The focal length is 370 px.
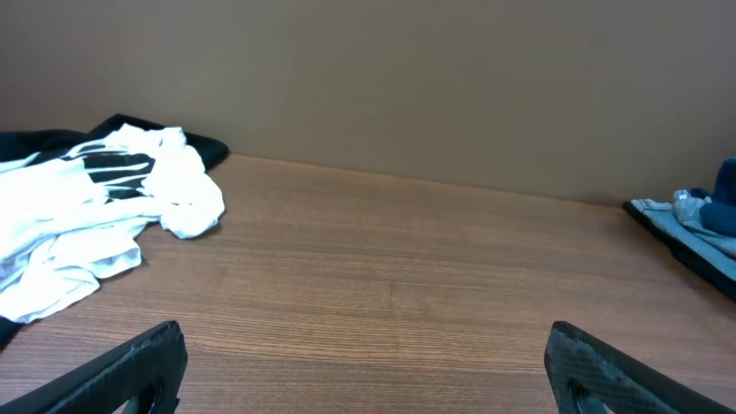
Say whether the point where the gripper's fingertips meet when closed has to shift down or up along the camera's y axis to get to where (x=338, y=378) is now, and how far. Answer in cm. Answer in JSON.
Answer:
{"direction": "down", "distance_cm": 9.7}

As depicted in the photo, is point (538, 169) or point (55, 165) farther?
point (538, 169)

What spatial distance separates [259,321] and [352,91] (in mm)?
366

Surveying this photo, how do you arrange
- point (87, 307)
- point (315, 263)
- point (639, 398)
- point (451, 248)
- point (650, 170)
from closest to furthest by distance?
point (639, 398), point (87, 307), point (315, 263), point (451, 248), point (650, 170)

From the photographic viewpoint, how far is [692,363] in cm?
36.8

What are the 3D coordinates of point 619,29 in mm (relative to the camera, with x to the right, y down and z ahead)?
(361, -257, 532)

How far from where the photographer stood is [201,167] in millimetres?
505

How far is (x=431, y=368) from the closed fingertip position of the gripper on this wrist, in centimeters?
23.9

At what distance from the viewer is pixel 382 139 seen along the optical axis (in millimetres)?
602

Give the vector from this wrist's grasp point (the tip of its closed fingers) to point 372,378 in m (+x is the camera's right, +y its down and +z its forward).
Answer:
(0.004, 0.099, 0.194)

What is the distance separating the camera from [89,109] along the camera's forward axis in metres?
0.54

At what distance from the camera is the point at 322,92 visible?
0.55 meters

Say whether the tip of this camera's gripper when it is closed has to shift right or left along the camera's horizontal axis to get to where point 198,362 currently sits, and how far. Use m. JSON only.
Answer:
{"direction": "left", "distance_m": 0.124}

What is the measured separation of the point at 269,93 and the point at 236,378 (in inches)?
16.05

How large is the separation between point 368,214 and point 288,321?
21.7 cm

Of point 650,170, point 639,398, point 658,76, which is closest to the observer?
point 639,398

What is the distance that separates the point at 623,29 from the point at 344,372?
597 millimetres

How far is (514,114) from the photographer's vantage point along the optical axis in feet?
1.95

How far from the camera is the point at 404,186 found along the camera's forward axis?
1.988ft

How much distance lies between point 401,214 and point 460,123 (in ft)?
0.62

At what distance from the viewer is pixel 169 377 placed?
8.8 cm

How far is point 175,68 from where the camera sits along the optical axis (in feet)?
1.70

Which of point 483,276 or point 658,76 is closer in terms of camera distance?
point 483,276

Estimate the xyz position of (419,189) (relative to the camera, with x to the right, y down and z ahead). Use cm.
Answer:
(8.2, -3.0, 60.7)

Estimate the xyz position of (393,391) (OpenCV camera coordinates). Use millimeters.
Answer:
(19, 140, 283)

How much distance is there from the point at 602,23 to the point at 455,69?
21.3 centimetres

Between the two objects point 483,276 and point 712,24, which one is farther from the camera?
point 712,24
